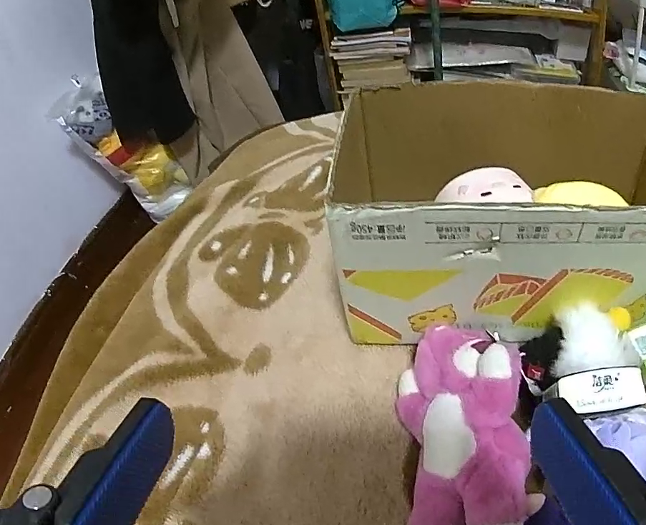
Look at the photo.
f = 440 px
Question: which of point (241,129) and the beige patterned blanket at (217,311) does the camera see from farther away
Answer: point (241,129)

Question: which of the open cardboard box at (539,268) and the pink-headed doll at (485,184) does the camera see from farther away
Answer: the pink-headed doll

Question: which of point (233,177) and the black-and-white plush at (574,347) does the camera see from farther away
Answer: point (233,177)

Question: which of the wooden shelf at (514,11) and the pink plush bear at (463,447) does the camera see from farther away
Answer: the wooden shelf

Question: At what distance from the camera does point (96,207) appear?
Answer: approximately 110.4 centimeters

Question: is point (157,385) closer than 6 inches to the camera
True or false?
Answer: false

